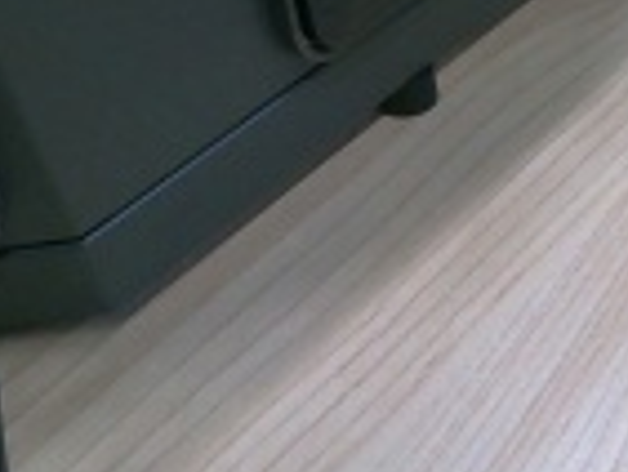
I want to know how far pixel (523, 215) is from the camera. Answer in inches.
About 9.2 in from the camera.
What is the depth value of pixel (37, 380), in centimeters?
Estimated at 21.3 cm.
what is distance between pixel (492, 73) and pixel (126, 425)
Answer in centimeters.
Roughly 15.6 cm in a straight line.
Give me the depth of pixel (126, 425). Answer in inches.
7.8 in from the camera.
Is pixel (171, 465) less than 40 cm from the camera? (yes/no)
Yes
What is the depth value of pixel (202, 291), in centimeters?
23.0 cm, roughly.
